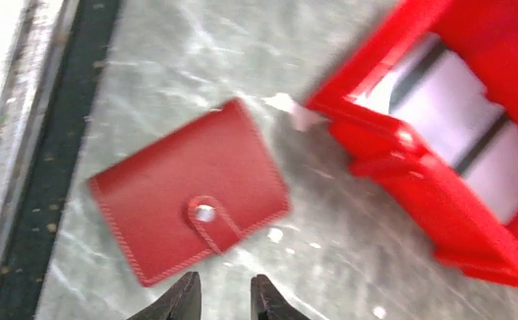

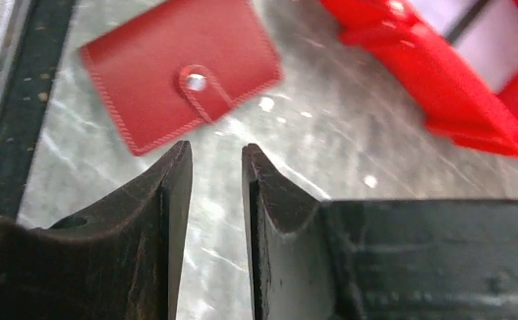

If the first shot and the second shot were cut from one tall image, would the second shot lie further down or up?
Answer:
down
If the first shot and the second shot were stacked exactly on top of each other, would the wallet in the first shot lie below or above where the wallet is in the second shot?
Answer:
below
